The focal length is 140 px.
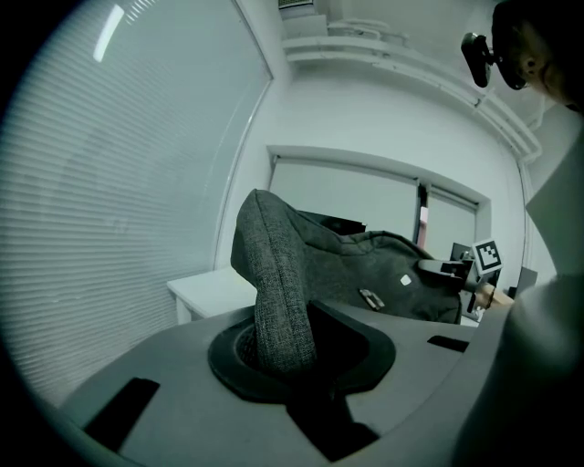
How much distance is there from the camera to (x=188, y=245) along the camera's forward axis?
626mm

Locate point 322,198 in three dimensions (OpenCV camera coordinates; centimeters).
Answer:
(23.3, -28.4, 108.8)

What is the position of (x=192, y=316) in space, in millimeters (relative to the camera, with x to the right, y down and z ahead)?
(-529, 436, 553)

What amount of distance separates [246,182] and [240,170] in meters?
0.116

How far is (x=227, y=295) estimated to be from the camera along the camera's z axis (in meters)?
0.579

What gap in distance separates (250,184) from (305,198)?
1.482 ft

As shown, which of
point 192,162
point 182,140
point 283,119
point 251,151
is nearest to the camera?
point 182,140

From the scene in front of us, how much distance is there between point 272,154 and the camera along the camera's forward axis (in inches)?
45.93

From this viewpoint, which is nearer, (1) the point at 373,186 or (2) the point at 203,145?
(2) the point at 203,145

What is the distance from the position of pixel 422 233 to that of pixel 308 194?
1.083 m

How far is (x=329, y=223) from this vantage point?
0.719 metres

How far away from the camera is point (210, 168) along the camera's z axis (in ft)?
2.143

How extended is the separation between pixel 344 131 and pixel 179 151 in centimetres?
111.8

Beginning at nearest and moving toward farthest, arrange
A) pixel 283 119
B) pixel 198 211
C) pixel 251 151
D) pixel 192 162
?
pixel 192 162 → pixel 198 211 → pixel 251 151 → pixel 283 119

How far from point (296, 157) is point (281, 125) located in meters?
0.327

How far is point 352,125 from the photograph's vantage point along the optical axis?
2.977 feet

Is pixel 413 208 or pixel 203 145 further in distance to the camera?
pixel 413 208

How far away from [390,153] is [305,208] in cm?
79.9

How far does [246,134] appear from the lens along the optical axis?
82.5 centimetres

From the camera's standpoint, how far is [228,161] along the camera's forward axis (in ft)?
2.512

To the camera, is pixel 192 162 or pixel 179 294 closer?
pixel 179 294

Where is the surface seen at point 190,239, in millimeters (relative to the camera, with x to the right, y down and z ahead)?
(-551, 33, 631)

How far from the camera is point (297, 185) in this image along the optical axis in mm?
1140
